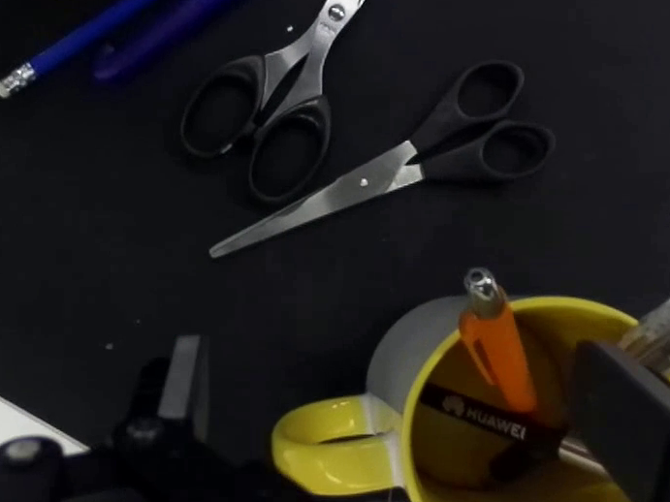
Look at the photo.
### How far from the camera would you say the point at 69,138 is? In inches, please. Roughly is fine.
The camera is 11in from the point at 69,138.

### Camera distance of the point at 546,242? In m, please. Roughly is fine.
Around 0.29m.

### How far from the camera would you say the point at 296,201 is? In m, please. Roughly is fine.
Depth: 0.28m.

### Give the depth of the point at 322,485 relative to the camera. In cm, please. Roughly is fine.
Roughly 20cm from the viewpoint.

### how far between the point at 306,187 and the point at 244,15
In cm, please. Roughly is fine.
It comes to 8cm.

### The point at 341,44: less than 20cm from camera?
No

